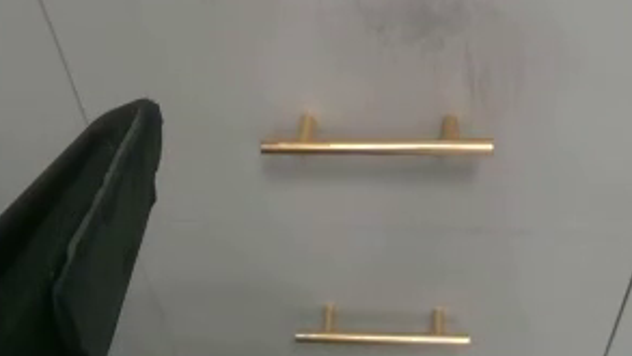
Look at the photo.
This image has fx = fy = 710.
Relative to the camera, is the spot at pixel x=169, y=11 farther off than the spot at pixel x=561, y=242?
no
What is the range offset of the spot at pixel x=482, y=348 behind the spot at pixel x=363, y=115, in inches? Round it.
~8in
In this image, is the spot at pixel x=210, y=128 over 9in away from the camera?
yes
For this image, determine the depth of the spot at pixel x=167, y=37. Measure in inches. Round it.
~17in
